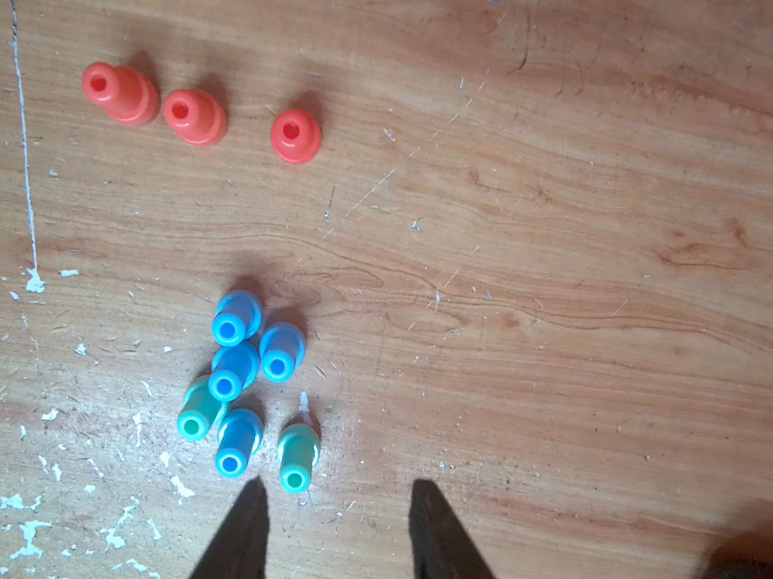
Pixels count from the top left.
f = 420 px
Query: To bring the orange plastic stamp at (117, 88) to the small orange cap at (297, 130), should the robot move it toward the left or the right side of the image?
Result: right
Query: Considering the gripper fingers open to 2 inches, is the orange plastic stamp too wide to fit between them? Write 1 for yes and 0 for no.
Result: 0
